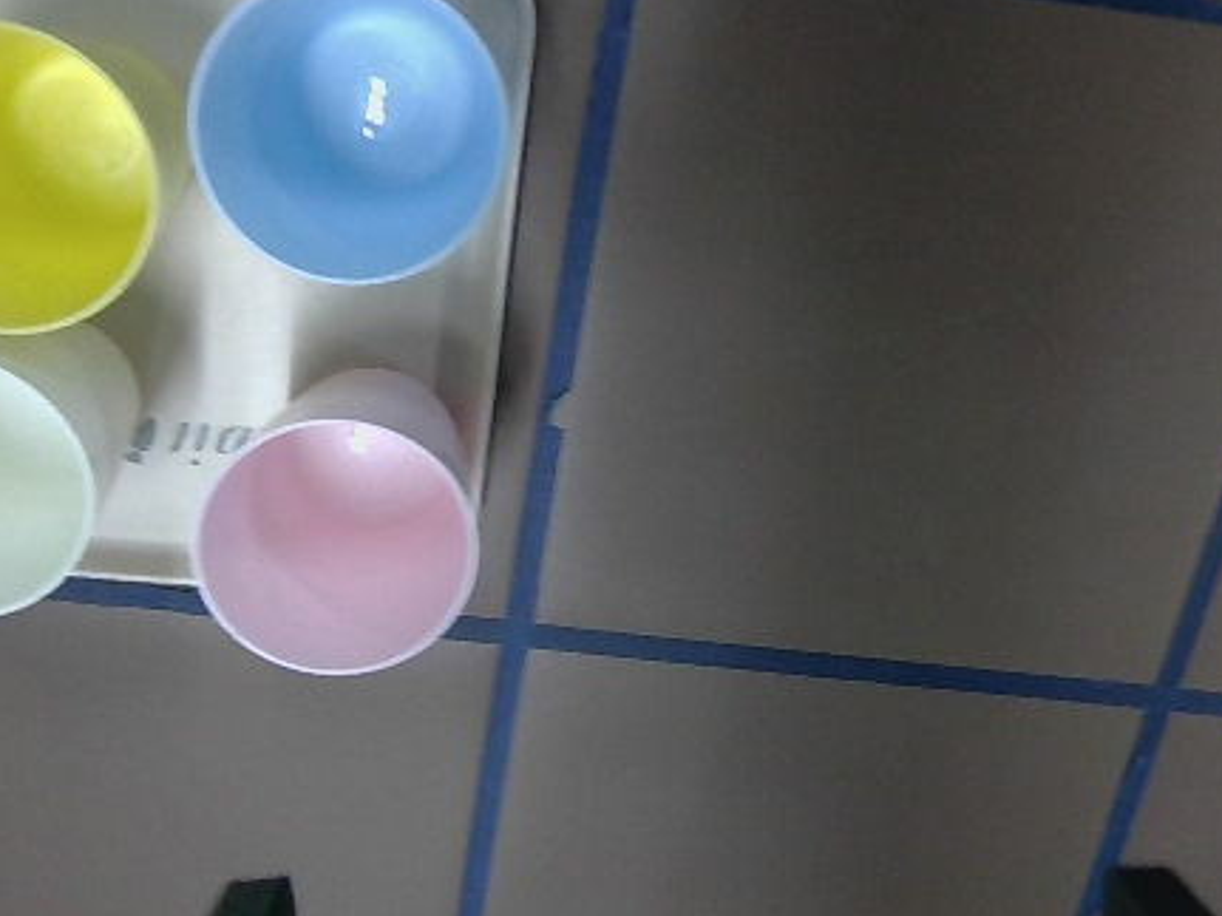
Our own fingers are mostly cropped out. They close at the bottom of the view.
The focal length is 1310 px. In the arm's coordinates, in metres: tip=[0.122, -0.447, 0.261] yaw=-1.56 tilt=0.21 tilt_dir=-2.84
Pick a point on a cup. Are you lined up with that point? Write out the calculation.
Cup: at (338, 543)
Spot straight below the gripper: (578, 341)
Gap right in the picture ≈ -0.079 m
Gap up in the picture ≈ -0.054 m
Picture right, in the arm's axes = (cos(yaw), sin(yaw)) = (cos(-1.56), sin(-1.56)) = (0.011, -1.000)
Picture up, in the arm's axes = (-sin(yaw), cos(yaw)) = (1.000, 0.011)
Move = gap right * picture right + gap up * picture up = -0.079 * (0.011, -1.000) + (-0.054) * (1.000, 0.011) = (-0.055, 0.078) m
Target = tip + move = (0.122, -0.447) + (-0.055, 0.078) = (0.067, -0.369) m
Distance to move = sqrt((-0.055)^2 + 0.078^2) = 0.095 m
Lined up (within 0.02 m)? 0.095 >= 0.02, so no
